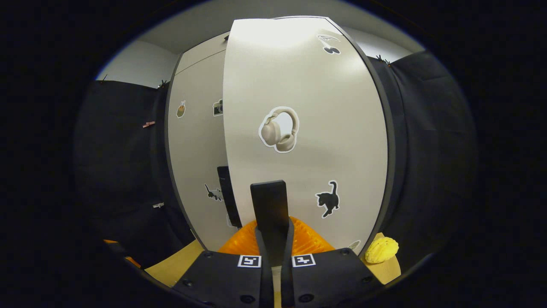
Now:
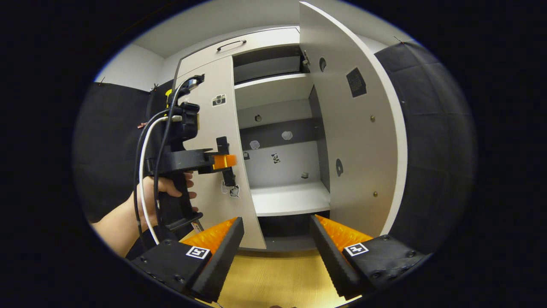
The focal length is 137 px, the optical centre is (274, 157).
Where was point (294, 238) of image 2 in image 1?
hidden
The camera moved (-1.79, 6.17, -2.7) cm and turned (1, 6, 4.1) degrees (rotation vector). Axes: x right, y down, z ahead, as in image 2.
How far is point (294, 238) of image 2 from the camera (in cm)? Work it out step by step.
Same point in image 1: hidden, so can't triangulate
Depth ≈ 44.5 cm
